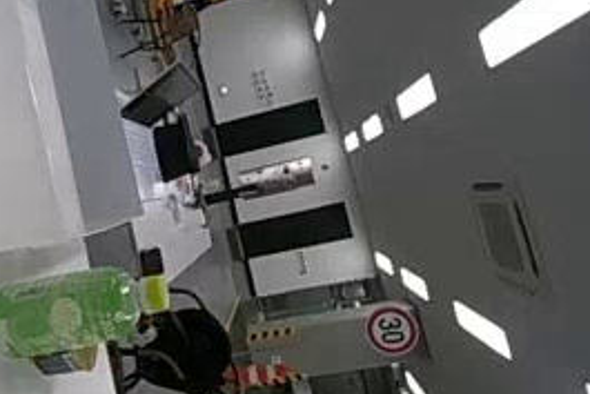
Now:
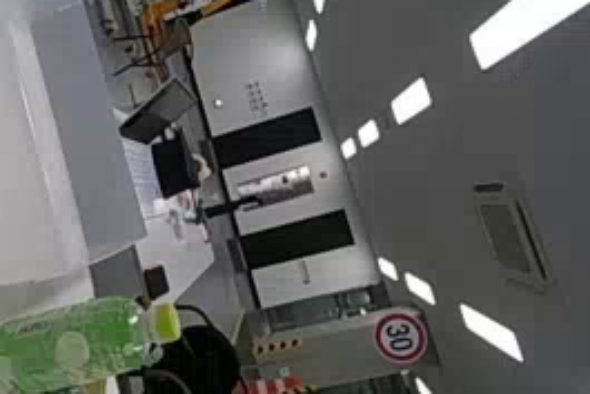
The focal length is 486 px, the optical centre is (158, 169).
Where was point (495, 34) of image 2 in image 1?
[503, 34]
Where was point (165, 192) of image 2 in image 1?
[165, 176]
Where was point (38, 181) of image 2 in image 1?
[39, 154]
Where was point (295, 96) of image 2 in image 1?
[300, 87]
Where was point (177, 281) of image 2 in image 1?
[172, 264]
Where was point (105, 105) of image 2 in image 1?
[108, 87]
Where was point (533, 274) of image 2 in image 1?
[527, 275]
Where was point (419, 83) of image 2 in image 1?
[425, 79]
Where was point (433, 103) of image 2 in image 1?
[438, 99]
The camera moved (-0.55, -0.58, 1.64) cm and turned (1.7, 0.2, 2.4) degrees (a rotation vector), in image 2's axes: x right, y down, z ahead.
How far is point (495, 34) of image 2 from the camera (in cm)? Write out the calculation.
In image 1: (503, 34)
Lens distortion: small
Without the rotation = (503, 34) rotated by (-1.7, -0.2, -2.4) degrees = (492, 36)
Disparity in x = 492 - 495 = -3 px, too small to triangulate
Estimated depth ≈ 305.0 cm
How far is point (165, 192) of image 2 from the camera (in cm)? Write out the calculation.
In image 1: (165, 176)
Lens distortion: small
Without the rotation = (165, 176) rotated by (-1.7, -0.2, -2.4) degrees = (164, 190)
Disparity in y = 190 - 192 = -2 px, too small to triangulate
Estimated depth ≈ 167.8 cm
